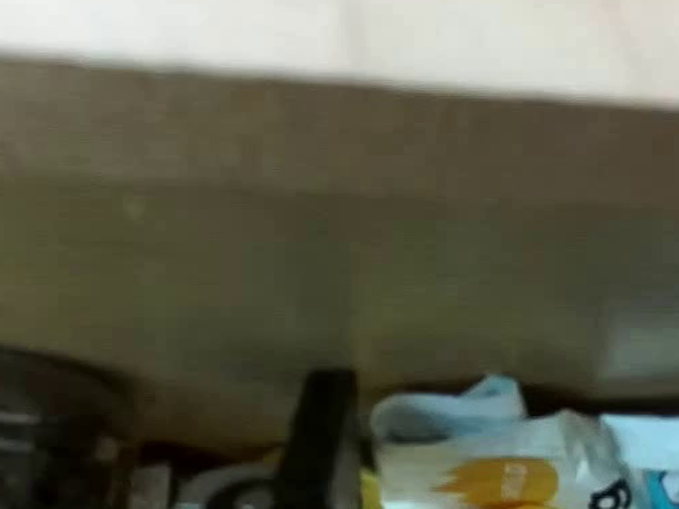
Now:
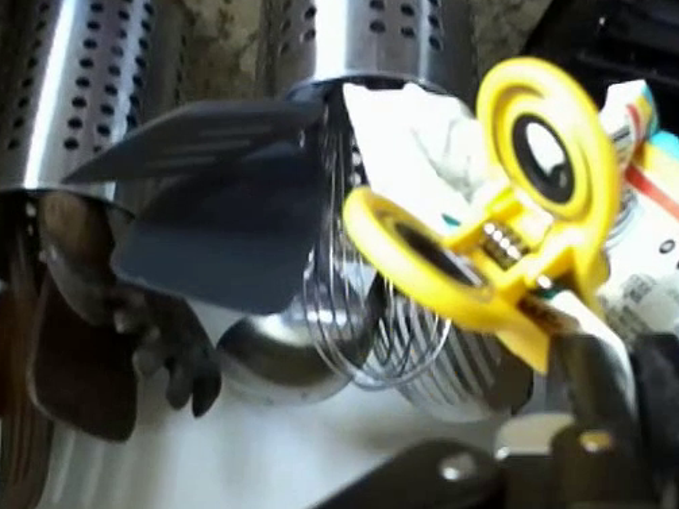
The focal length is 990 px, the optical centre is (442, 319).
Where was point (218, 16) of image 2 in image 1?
out of view
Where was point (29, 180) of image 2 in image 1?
out of view
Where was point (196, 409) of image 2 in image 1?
out of view
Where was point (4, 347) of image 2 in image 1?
out of view
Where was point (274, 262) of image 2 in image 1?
out of view
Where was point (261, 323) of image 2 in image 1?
out of view
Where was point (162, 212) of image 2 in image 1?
out of view
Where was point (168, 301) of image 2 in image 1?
out of view
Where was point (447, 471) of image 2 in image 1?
on the gripper
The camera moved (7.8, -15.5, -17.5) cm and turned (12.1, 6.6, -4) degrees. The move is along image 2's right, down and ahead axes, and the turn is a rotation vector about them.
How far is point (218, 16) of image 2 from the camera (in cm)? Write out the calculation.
Same point in image 1: out of view, so can't triangulate
Depth ≈ 66.3 cm
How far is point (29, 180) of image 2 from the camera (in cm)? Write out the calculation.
Same point in image 1: out of view, so can't triangulate
Depth ≈ 53.0 cm
